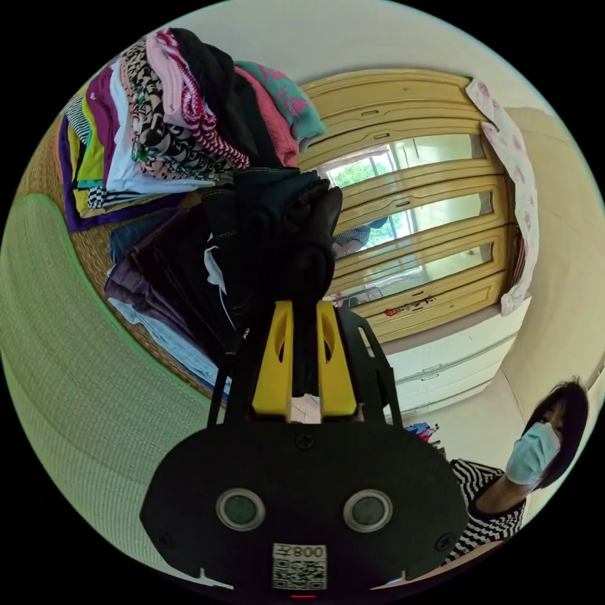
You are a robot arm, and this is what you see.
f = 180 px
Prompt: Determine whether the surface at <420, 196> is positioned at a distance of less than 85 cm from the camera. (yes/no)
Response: Yes

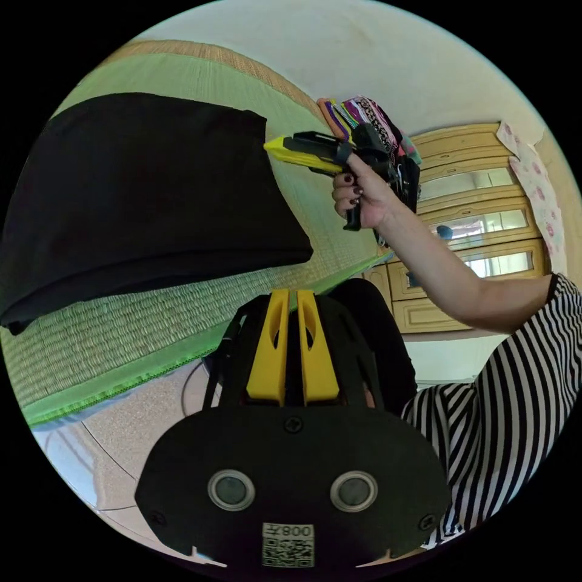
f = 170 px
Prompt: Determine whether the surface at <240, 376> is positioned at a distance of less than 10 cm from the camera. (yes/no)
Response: Yes

